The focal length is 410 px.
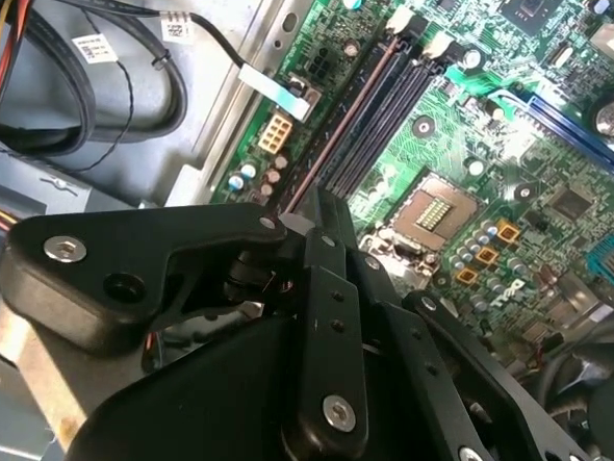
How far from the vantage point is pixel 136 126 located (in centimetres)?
22.4

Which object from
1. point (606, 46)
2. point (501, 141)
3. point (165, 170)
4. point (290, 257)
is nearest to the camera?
point (290, 257)

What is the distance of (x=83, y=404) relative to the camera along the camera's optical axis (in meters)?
0.059

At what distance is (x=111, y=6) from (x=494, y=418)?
0.662 feet

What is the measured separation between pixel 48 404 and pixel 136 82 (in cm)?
19.2

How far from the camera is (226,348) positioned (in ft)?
0.245

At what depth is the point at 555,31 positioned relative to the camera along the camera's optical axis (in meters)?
0.191

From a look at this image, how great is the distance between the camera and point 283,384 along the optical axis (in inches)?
2.84

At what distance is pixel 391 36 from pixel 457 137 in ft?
0.240

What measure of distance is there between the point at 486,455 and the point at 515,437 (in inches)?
0.83

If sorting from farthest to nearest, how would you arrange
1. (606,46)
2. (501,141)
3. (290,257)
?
1. (501,141)
2. (606,46)
3. (290,257)

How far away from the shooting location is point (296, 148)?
21.3cm

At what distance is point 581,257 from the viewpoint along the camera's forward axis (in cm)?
25.9

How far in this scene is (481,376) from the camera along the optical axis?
0.095 m

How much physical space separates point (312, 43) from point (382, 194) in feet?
0.294

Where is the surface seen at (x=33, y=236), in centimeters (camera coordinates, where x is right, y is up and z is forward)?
(-4.6, -0.1, 6.9)

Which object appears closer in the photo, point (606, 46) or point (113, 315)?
point (113, 315)

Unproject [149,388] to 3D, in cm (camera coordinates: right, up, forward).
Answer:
(-2.3, -2.3, 6.1)

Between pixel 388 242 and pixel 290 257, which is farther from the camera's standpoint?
pixel 388 242

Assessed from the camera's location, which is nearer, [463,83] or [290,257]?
[290,257]

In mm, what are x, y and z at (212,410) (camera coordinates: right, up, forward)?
(-14, -27, 62)

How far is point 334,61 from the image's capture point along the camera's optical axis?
0.195 m

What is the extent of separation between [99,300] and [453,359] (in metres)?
0.081
